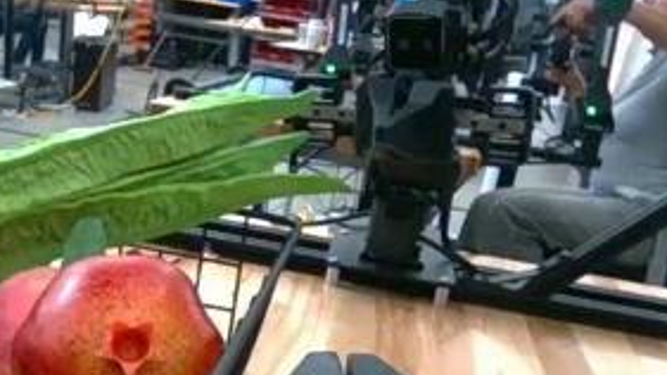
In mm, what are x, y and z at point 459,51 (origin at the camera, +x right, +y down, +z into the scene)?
(97, -106, 624)

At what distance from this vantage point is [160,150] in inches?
16.46

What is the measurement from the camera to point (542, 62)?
0.642m

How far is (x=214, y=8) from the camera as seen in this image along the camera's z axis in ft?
17.020

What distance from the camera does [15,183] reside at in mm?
363

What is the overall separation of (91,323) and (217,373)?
5.0 cm

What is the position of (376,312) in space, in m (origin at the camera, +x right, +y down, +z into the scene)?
(0.038, 0.115, 0.706)

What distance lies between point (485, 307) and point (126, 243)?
1.502ft

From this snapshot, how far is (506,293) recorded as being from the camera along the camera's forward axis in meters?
0.769

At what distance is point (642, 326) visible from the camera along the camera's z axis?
0.761 metres

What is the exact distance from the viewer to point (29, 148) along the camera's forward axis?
0.377 metres

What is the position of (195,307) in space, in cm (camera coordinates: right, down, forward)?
(-5.4, 4.7, 29.3)

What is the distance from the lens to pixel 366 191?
773mm

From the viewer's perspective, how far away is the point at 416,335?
66.5 cm

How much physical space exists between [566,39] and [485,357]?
276mm
